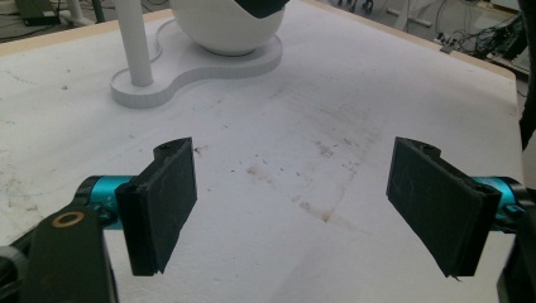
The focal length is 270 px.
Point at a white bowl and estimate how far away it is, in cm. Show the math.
Location: (215, 22)
Opposite edges: (181, 27), (277, 27)
Apparent span = 277 − 181 = 96 px
True span ≈ 11.1 cm
Distance = focal length × true span / apparent span = 270 × 11.1 / 96 = 31.2 cm
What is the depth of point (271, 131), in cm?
26.6
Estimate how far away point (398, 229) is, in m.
0.206
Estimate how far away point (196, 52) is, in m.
0.335
